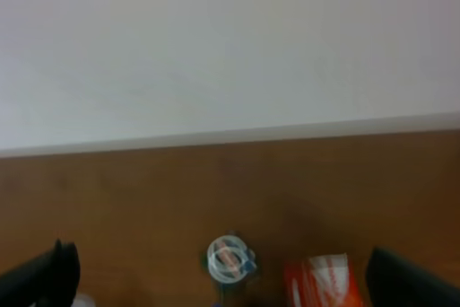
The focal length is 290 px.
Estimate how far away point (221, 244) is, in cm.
41.3
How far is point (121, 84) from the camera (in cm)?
55.1
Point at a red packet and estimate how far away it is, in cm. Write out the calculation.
Pixel: (325, 301)
Edges: (288, 298), (357, 286)
Apparent size = sqrt((357 - 288)**2 + (298 - 286)**2) = 70 px
Real size ~ 8.3 cm
Distance = focal length * real size / apparent size = 290 * 8.3 / 70 = 34.4 cm
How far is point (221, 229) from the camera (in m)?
0.462
